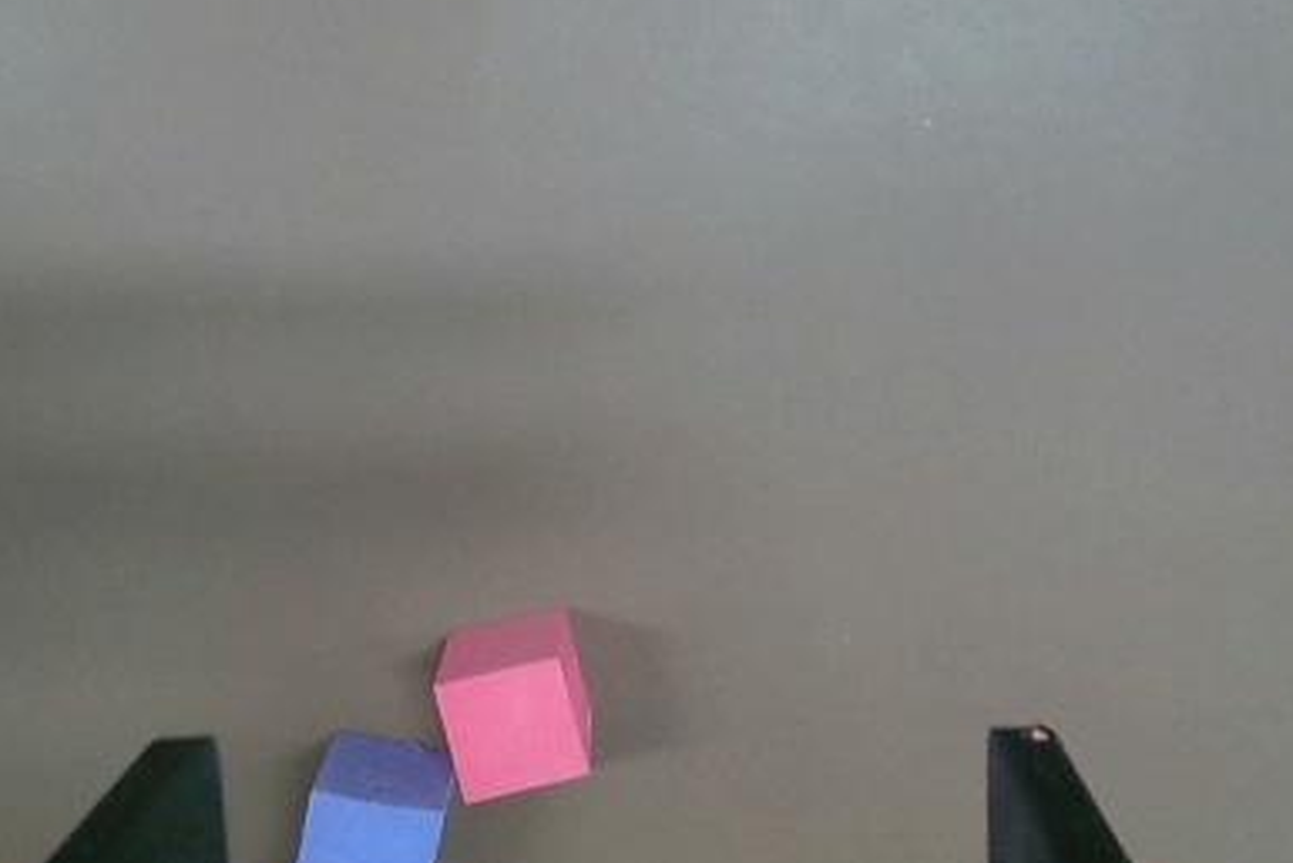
Q: To get the blue block @ <377, 804> to the horizontal middle of the wrist-camera image, which way does it need to be moved sideways?
(A) left
(B) right
A: (B)
Q: Assess: is the pink matte foam cube @ <512, 703> narrow enough for a finger spread of 30 mm?
(A) Yes
(B) No
A: (B)
